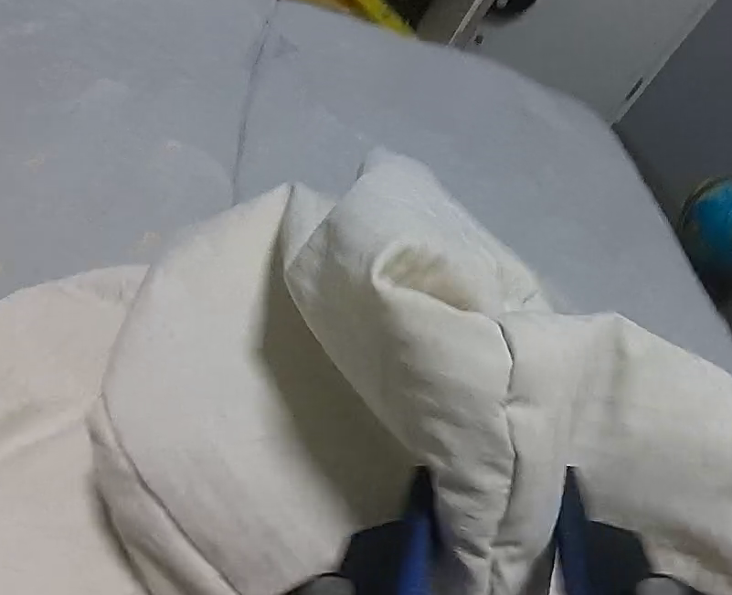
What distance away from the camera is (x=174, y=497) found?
159mm

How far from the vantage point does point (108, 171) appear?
1.246 ft

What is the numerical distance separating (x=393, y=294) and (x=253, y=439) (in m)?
0.078

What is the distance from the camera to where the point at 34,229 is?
0.318 m

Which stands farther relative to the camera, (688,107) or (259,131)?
(688,107)

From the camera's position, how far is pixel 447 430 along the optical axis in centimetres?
10.8

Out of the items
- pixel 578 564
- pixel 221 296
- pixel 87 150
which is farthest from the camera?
pixel 87 150

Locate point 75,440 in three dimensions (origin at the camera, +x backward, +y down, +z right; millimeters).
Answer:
(-210, 55, -126)

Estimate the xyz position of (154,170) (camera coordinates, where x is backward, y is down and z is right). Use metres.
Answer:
(-0.400, -0.097, -0.163)

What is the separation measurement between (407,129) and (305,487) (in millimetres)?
517

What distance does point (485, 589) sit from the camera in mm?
100

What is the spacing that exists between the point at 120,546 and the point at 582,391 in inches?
7.05

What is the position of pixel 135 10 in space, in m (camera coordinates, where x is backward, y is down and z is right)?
(-0.565, -0.337, -0.289)

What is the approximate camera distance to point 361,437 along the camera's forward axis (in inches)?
6.51

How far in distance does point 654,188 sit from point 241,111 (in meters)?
1.746

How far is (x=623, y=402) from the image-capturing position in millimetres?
122

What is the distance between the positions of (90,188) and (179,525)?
28.6 cm

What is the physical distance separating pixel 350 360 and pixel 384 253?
1.03 inches

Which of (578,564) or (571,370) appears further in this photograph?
(571,370)

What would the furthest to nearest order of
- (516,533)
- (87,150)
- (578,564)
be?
1. (87,150)
2. (516,533)
3. (578,564)

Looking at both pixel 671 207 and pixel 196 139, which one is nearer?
pixel 196 139

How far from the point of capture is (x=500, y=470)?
0.336 feet

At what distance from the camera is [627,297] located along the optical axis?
53.3cm
